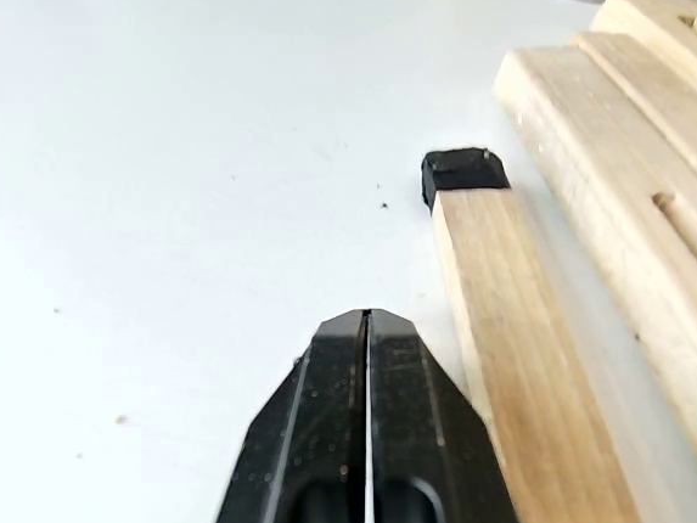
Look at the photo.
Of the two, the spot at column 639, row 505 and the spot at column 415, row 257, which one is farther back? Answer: the spot at column 415, row 257
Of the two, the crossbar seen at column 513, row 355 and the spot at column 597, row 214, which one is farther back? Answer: the spot at column 597, row 214
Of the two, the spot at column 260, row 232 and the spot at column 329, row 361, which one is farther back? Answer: the spot at column 260, row 232
